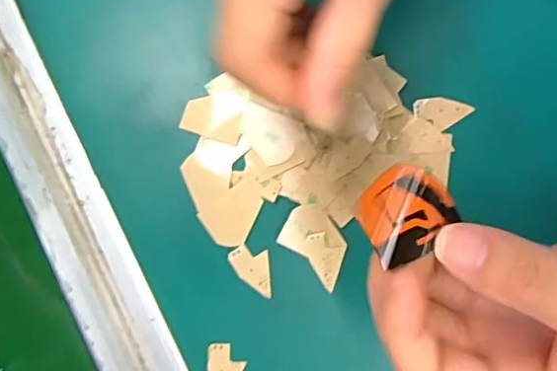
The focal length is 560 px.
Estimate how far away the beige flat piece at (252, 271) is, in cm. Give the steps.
Opposite edges: (267, 249), (267, 298)
True size: about 2.3 cm
Size in pixels = 298 - 249 = 49 px
Distance from the camera = focal length * true size / size in pixels = 560 * 2.3 / 49 = 26.3 cm
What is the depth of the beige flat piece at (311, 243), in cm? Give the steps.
Opposite edges: (301, 205), (331, 292)
True size: about 4.3 cm
Size in pixels = sqrt((331 - 301)^2 + (292 - 205)^2) = 92 px
Distance from the camera = focal length * true size / size in pixels = 560 * 4.3 / 92 = 26.2 cm
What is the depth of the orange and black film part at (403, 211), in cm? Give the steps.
Opposite edges: (365, 233), (447, 191)
True size: about 2.7 cm
Size in pixels = sqrt((447 - 365)^2 + (233 - 191)^2) = 92 px
Distance from the camera = focal length * true size / size in pixels = 560 * 2.7 / 92 = 16.4 cm
